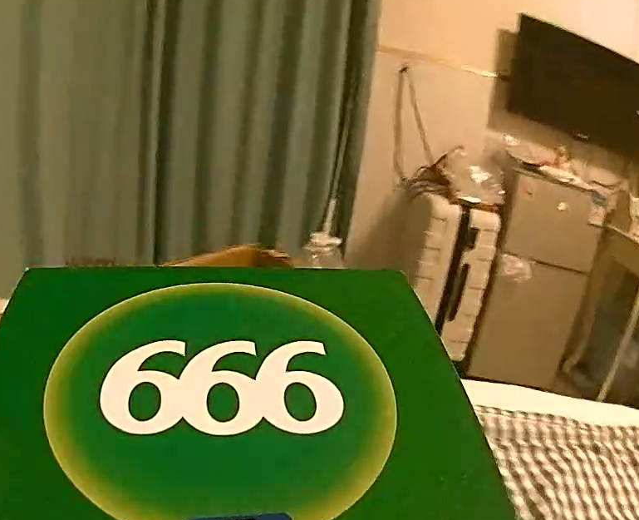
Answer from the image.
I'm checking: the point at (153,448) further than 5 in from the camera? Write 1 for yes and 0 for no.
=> 0
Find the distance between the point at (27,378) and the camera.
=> Estimated at 3.1 in.
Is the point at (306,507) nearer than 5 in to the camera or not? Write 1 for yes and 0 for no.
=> 1
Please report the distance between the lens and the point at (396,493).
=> About 2.8 in.
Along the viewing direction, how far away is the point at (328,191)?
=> About 84.6 in.
